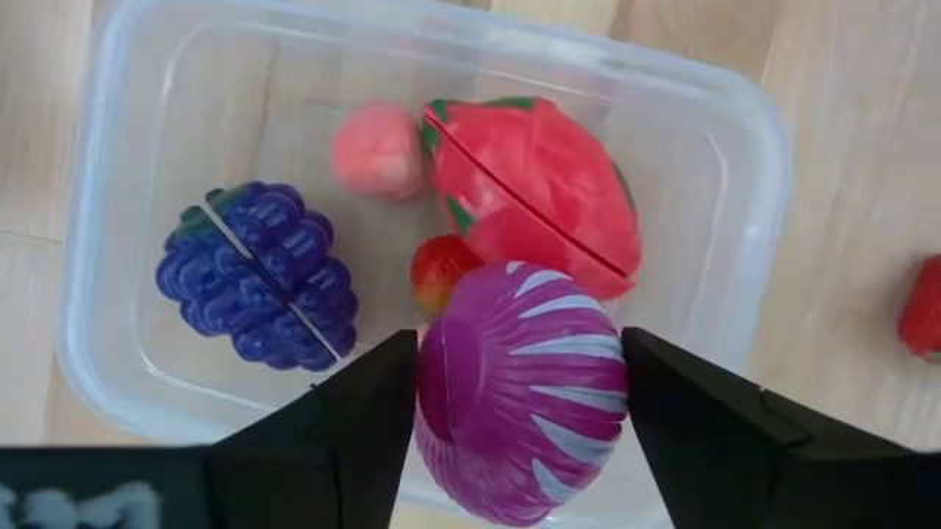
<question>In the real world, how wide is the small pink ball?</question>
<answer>27 millimeters.</answer>
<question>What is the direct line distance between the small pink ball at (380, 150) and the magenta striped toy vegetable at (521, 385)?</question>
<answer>80 millimeters.</answer>
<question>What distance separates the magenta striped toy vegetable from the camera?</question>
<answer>88 millimeters.</answer>
